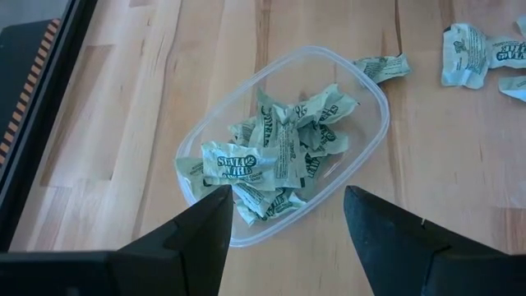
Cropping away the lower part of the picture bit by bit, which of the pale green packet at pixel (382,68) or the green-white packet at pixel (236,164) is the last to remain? the pale green packet
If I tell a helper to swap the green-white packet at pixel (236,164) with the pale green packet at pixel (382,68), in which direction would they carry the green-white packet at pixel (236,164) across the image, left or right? right
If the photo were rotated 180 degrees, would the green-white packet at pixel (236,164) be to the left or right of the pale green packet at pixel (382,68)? right
